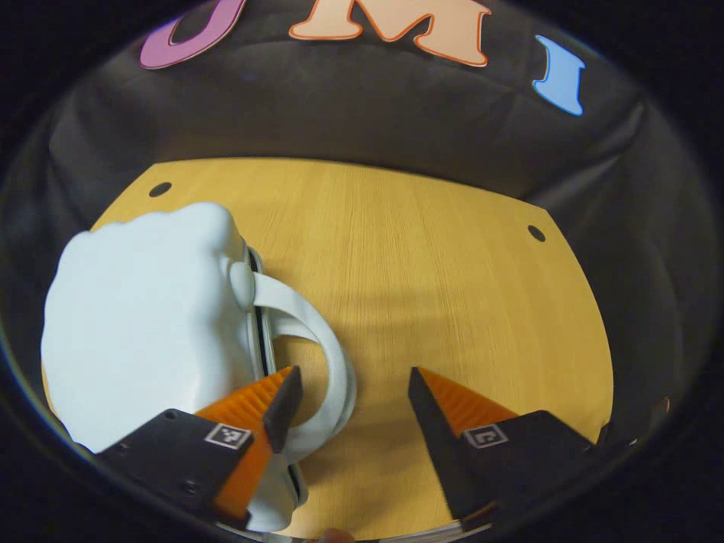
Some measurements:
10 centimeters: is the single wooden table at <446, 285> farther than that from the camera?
yes
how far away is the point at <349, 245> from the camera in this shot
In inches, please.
roughly 13.9 inches
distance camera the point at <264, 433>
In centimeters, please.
roughly 7.5 centimeters
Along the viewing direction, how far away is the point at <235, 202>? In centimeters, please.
roughly 37.4 centimeters
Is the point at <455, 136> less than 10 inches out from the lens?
no
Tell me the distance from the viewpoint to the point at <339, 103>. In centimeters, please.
roughly 33.9 centimeters
